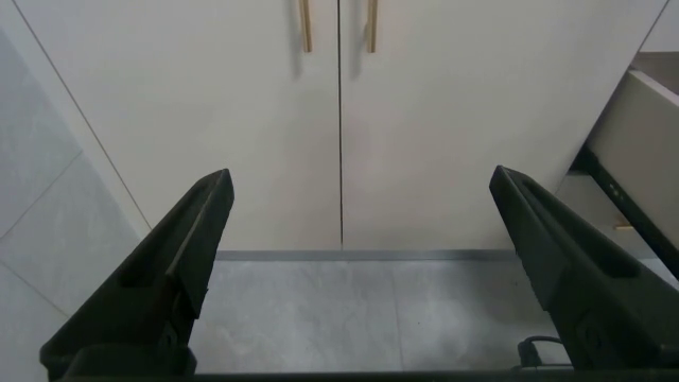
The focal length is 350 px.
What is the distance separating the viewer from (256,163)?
0.612 meters

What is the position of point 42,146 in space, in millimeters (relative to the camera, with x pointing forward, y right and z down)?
(524, -448, -72)

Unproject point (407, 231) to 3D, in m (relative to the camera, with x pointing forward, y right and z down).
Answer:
(0.738, 0.152, 0.080)

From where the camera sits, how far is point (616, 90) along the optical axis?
52.1cm

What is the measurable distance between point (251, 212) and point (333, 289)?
282mm

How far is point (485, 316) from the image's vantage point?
2.550ft

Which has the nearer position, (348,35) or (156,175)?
(348,35)

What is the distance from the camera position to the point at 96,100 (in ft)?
1.740

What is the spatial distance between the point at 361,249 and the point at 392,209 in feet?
0.487

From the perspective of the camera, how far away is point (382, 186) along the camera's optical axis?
64.8 cm

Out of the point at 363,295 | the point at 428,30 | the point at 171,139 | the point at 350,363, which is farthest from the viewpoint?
the point at 363,295

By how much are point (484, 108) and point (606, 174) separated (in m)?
0.231

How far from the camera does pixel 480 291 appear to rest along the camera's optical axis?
821mm

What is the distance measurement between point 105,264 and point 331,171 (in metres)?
0.467

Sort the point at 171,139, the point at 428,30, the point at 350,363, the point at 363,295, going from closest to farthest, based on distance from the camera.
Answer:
the point at 428,30, the point at 171,139, the point at 350,363, the point at 363,295

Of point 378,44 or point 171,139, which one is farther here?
point 171,139

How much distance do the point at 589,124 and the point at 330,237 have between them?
1.673ft

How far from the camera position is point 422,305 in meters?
0.802

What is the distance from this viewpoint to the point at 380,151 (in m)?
0.590

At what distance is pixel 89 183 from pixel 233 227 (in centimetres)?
27.0

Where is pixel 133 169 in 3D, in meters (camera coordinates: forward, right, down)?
(0.627, -0.370, -0.046)

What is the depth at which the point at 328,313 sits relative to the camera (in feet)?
2.593
